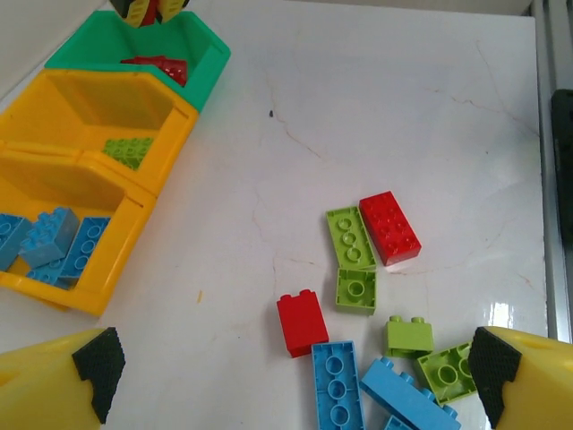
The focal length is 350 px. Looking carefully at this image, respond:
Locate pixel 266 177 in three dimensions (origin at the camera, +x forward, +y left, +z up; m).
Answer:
(0.382, 0.022, 0.040)

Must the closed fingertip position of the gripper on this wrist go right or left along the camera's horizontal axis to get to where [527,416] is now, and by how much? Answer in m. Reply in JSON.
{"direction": "right", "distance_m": 0.048}

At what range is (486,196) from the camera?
1.120 ft

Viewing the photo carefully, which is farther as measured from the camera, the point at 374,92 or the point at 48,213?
the point at 374,92

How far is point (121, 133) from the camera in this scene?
17.43 inches

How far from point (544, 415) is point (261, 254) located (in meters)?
0.276

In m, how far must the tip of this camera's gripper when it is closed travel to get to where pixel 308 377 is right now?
0.201

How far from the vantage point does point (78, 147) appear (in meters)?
0.437

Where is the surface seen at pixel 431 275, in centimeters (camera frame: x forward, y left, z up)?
(30.5, -12.5, -5.3)

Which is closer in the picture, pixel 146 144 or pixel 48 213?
pixel 48 213

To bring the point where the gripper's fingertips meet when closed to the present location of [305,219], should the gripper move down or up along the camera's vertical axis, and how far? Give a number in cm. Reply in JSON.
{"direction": "up", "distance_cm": 3.0}

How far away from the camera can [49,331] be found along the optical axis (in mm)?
313

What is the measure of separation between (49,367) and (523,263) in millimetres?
343

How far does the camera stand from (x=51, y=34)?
1.956 ft

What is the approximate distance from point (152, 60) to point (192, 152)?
0.160 meters

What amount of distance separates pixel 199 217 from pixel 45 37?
1.611 ft

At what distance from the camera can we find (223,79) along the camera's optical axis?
0.484 m

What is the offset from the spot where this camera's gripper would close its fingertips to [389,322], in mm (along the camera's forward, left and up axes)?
(165, -74, -44)

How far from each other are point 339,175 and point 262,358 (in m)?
0.197

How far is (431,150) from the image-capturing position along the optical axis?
0.379m

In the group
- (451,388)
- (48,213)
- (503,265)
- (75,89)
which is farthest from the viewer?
(75,89)

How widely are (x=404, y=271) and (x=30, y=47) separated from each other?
666 millimetres

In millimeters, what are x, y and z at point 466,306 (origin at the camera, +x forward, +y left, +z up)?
(288, -147, -76)

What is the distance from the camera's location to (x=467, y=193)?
34.6 centimetres

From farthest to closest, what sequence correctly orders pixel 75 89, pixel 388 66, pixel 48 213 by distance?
1. pixel 388 66
2. pixel 75 89
3. pixel 48 213

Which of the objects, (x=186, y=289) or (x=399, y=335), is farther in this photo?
(x=186, y=289)

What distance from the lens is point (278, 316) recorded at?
0.984ft
